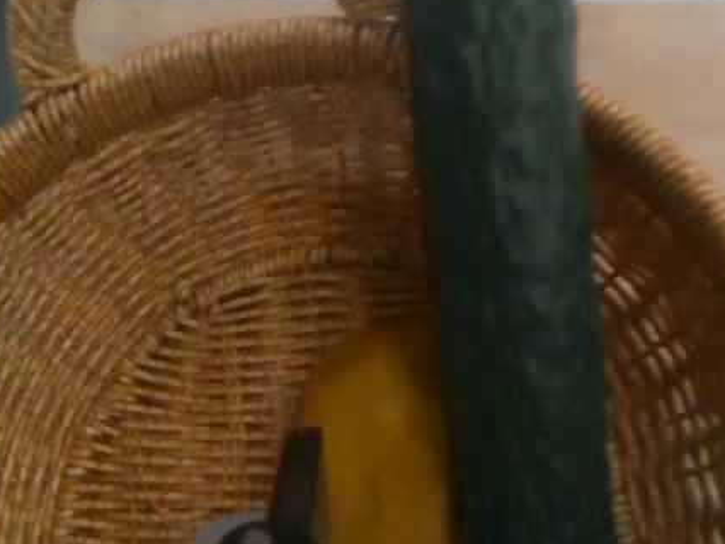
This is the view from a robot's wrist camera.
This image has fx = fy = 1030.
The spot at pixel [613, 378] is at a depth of 28.0 centimeters.
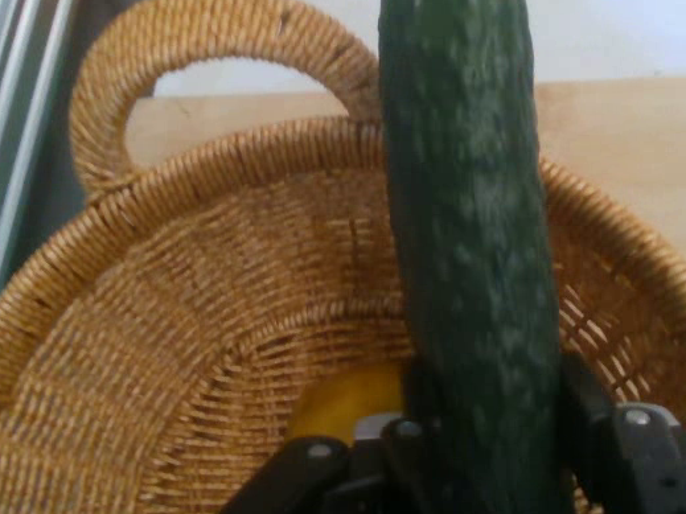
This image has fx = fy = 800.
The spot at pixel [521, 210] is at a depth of 15.9 centimeters.
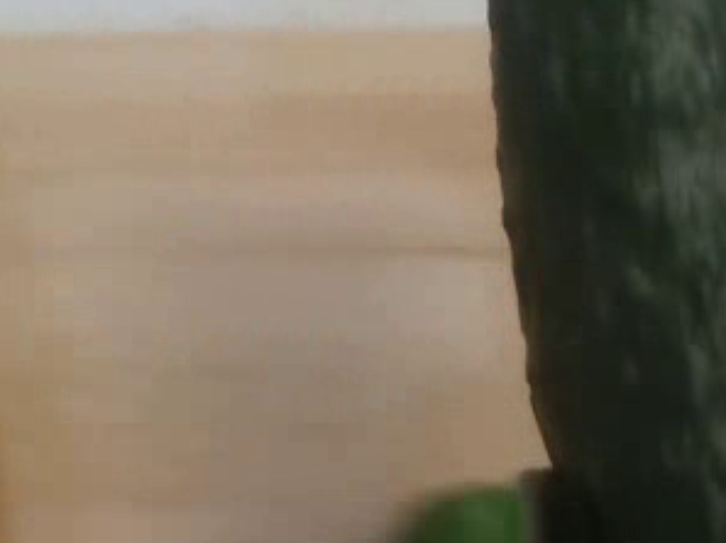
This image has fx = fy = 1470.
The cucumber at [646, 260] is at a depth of 15.5 centimeters.
